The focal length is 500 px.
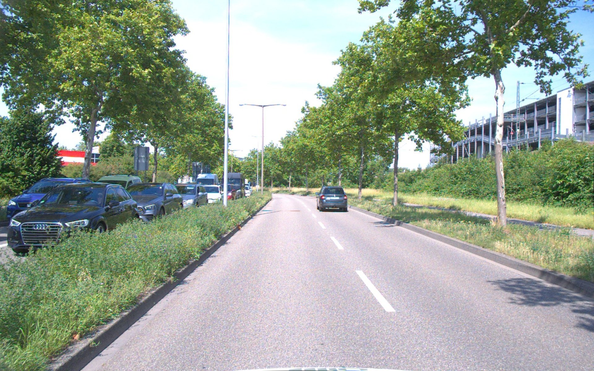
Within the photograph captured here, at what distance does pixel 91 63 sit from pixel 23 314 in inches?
852

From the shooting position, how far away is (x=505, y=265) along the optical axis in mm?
9926

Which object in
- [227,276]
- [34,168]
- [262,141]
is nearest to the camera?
[227,276]

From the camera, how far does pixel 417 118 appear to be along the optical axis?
27.9 m

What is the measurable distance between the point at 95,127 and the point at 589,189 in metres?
28.7

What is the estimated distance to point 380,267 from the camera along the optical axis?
976 cm

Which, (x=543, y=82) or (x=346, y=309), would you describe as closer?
(x=346, y=309)

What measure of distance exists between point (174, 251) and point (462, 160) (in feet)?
172

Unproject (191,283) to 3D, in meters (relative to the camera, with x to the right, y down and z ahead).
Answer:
(-1.80, 1.56, 8.14)

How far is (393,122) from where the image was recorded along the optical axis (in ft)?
90.5

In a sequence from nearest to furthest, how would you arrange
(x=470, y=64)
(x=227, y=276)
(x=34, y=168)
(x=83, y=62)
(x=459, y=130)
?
(x=227, y=276), (x=470, y=64), (x=83, y=62), (x=459, y=130), (x=34, y=168)

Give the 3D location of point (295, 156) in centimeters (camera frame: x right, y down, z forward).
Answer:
(-98, -377, 7692)

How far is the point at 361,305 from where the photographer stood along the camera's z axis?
6548mm

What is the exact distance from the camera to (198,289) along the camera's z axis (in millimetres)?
7638

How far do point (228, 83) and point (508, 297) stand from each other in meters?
16.7

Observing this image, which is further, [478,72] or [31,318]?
[478,72]

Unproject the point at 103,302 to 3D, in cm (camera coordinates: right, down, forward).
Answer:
(-210, 120, 528)

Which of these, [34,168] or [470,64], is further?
[34,168]

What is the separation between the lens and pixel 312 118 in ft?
147

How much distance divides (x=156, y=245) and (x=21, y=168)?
107 ft

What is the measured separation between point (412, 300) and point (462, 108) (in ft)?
76.1

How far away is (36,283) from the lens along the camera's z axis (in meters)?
4.48

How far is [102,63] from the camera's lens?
2501 cm
